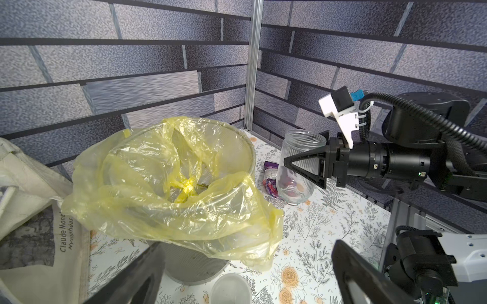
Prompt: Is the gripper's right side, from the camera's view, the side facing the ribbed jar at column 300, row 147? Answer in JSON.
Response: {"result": "yes"}

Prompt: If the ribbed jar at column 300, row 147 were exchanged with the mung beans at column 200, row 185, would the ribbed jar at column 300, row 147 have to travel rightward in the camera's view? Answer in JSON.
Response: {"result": "no"}

